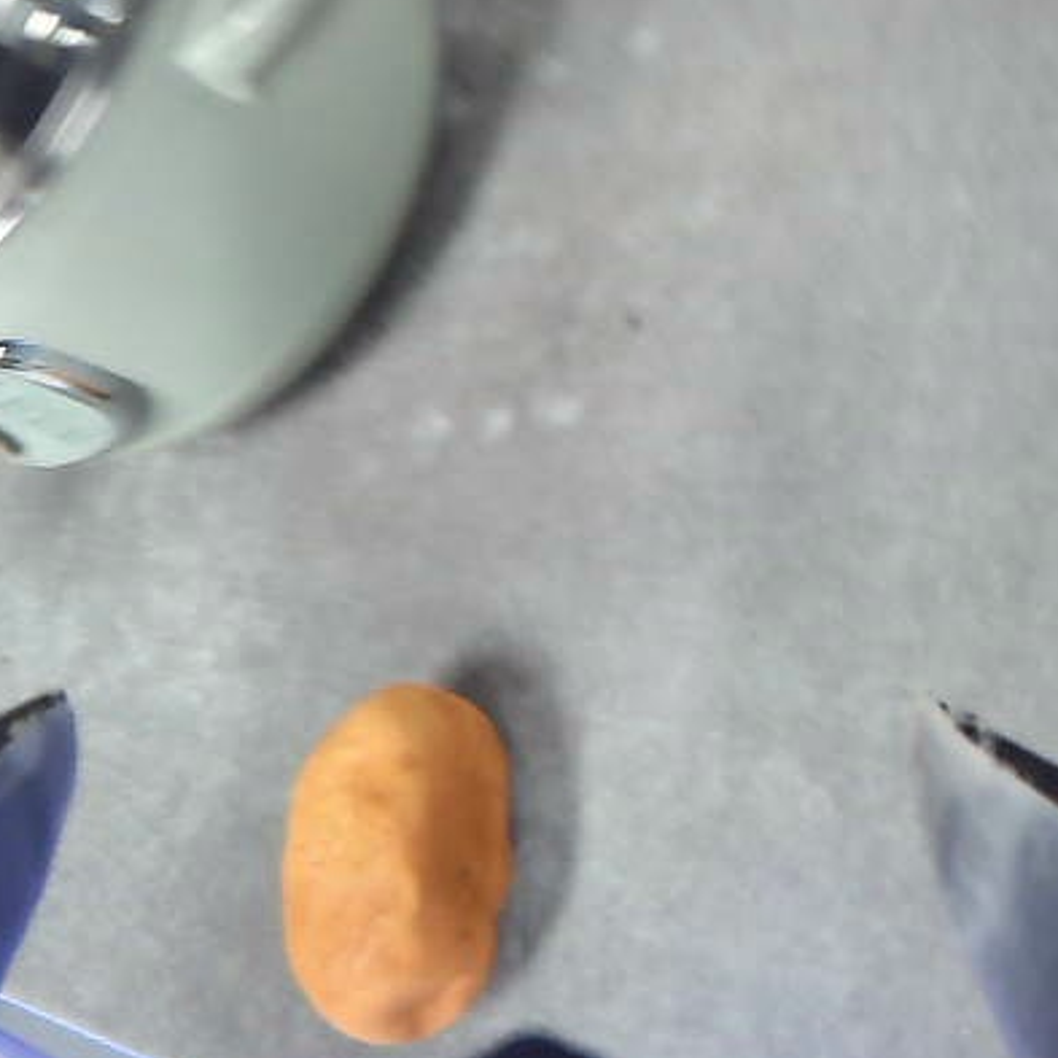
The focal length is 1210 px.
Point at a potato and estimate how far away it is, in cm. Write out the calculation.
Pixel: (397, 860)
Edge pixels: (398, 685), (398, 1043)
Span in the image = 1043 - 685 = 358 px
Real span: about 9.3 cm
Distance from the camera = focal length * real span / span in the image = 1210 * 9.3 / 358 = 31.4 cm
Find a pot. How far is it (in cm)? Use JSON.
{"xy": [82, 149], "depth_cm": 32.7}
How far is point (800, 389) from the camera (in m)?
0.344
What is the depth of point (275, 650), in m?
0.423
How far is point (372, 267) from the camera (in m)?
0.411
